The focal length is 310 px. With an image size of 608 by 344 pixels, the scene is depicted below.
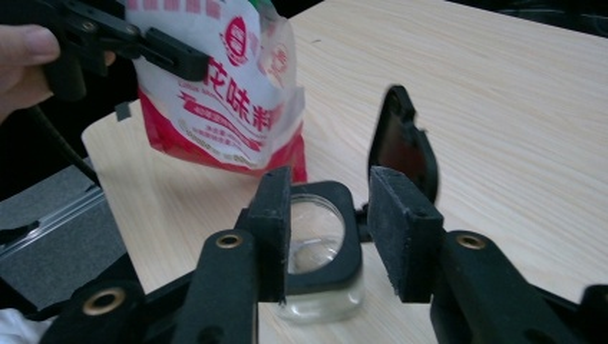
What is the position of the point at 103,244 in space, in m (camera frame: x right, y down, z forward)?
(-0.702, 0.256, 1.090)

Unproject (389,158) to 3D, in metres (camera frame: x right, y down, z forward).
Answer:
(0.047, -0.007, 0.170)

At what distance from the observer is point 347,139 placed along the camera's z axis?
14.07 inches

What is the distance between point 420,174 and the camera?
0.11 m

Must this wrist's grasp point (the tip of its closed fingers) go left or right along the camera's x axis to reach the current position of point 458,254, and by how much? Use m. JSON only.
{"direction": "right", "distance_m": 0.024}

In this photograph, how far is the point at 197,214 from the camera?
0.33m

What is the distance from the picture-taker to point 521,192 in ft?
0.91

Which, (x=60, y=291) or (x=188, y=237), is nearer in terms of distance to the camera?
(x=188, y=237)

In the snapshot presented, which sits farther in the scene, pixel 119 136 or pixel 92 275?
pixel 92 275

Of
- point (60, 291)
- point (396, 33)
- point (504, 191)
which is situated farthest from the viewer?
point (60, 291)

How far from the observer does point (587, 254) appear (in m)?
0.24

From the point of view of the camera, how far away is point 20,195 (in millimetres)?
1309

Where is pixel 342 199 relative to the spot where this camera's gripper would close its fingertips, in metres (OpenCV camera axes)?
(0.017, 0.012, 0.096)

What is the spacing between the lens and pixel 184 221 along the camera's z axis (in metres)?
0.32

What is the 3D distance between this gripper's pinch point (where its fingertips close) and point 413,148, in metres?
0.04

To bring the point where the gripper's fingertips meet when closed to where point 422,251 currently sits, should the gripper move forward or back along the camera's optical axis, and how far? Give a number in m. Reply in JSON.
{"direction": "back", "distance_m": 0.038}

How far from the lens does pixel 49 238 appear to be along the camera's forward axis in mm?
1142

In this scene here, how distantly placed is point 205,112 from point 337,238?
0.415 ft

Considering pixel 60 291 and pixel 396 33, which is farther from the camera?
pixel 60 291

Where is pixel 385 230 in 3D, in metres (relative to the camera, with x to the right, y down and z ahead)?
(0.023, 0.017, 0.090)

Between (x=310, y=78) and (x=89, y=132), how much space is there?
337 mm

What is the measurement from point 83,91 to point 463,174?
34.7 centimetres

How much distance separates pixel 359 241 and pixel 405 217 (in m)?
0.12

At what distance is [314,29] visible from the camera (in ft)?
1.77

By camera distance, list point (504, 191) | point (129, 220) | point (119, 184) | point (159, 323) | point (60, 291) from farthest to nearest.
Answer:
point (60, 291)
point (119, 184)
point (129, 220)
point (504, 191)
point (159, 323)

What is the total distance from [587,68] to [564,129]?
4.61 inches

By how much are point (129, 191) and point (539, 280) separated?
1.341 ft
